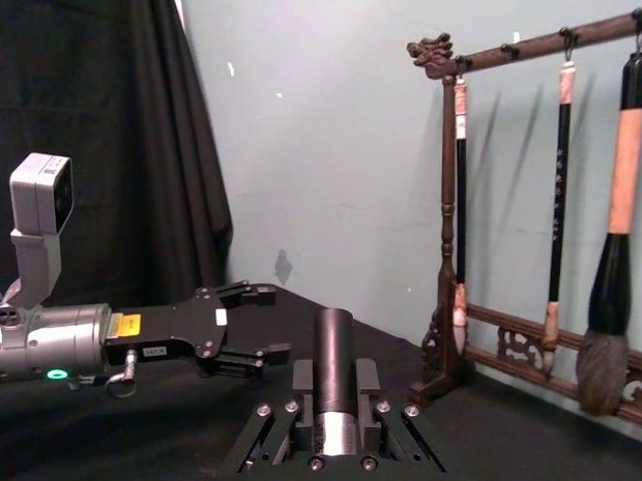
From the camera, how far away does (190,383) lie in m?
0.48

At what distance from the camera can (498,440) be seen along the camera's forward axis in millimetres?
368

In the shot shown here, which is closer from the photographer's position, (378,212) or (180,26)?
(378,212)

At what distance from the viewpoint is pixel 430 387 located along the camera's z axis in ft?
1.38

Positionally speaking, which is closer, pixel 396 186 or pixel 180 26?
pixel 396 186

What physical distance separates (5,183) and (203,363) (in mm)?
691

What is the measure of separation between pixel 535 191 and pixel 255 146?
1.831ft

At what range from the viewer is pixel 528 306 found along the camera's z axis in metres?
0.42

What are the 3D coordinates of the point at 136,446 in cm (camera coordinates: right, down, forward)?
(-17.6, 19.6, 38.0)

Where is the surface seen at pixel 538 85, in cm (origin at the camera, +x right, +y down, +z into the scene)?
(20.0, -14.3, 37.5)

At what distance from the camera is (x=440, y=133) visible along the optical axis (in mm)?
477

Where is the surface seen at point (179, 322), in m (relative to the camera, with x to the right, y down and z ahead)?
(-0.118, 0.069, 0.338)

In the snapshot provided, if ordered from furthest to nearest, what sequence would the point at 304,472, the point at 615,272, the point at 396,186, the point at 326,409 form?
the point at 396,186 > the point at 615,272 > the point at 326,409 > the point at 304,472

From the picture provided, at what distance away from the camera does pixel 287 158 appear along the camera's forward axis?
0.74 m

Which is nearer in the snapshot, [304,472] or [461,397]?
[304,472]

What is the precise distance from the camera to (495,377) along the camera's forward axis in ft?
1.50

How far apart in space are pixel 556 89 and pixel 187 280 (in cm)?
80.9

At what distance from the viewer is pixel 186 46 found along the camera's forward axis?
929 millimetres

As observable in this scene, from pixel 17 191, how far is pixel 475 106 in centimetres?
40.6

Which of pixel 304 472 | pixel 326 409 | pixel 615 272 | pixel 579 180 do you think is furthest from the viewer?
pixel 579 180

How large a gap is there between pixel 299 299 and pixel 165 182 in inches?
16.44

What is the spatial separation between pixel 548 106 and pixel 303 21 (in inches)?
16.37

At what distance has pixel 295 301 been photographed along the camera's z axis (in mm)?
744
